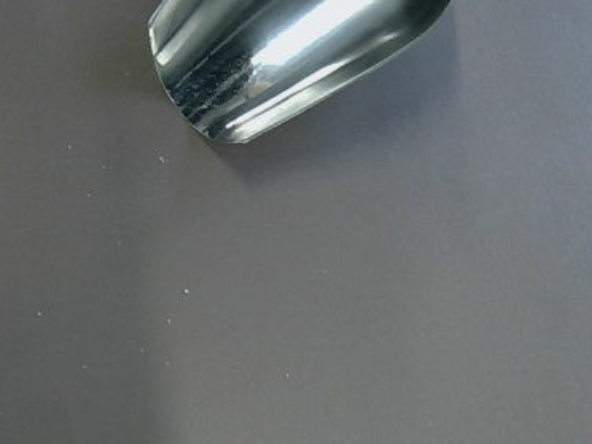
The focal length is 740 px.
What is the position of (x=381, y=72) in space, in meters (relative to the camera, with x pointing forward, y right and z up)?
(0.349, 0.039, 0.069)

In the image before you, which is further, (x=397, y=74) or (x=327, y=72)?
(x=397, y=74)

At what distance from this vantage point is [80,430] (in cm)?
33.7

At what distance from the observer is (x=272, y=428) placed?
339 mm

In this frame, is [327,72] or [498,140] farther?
[498,140]

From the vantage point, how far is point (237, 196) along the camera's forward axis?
13.57 inches

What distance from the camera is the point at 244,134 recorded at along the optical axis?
0.334 meters

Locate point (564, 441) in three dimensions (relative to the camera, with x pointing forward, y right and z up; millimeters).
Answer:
(342, 124, -102)

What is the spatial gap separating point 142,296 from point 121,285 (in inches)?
0.44

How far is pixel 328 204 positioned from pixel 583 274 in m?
0.121

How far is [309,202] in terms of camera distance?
1.133ft

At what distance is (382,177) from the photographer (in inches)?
13.64

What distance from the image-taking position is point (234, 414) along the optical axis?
0.339 metres

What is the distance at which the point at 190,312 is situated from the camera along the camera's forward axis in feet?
1.120

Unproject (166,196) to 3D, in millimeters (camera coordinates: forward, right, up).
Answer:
(344, -61, 12)

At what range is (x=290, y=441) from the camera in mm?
339

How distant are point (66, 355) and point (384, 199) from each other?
16.6 centimetres

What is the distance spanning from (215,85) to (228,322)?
109 millimetres

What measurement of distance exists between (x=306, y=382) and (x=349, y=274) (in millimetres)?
54

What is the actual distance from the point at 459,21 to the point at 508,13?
23 millimetres
